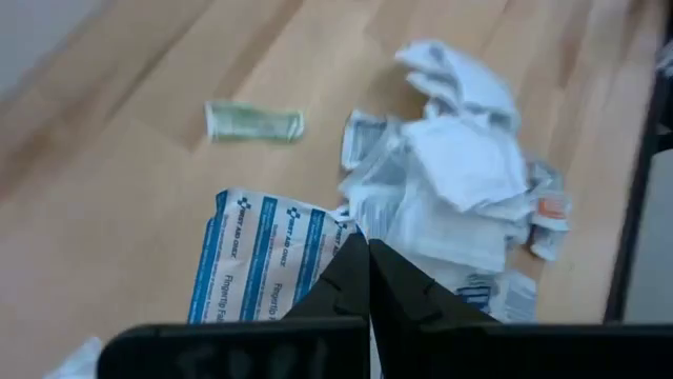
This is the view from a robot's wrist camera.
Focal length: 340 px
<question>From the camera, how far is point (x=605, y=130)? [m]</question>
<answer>It's roughly 0.308 metres from the lens.</answer>
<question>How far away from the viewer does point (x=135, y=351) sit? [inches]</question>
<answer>Around 1.4 inches.</answer>
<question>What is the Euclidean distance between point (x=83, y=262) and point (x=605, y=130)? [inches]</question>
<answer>16.0 inches</answer>
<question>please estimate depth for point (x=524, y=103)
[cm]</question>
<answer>28.0 centimetres from the camera.</answer>
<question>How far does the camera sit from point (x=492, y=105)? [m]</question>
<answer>Roughly 0.205 metres.</answer>
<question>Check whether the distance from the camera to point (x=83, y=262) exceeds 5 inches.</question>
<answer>yep</answer>
